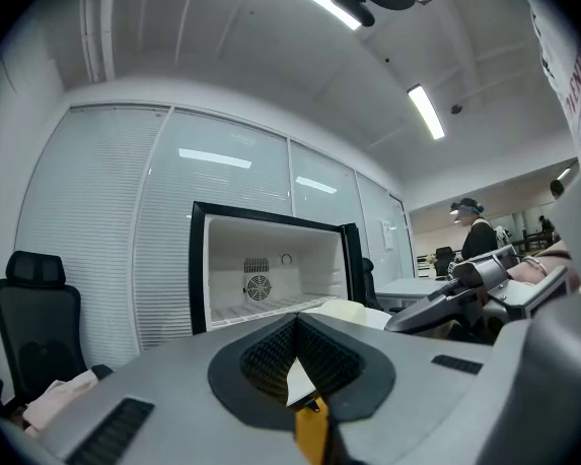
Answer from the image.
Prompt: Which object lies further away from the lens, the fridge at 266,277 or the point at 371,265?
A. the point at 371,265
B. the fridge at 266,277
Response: A

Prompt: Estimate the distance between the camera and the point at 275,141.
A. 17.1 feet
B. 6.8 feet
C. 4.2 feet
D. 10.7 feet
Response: C

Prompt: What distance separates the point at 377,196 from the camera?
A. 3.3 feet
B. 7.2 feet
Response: B

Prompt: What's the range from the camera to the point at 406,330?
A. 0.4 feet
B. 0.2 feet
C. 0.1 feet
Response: A

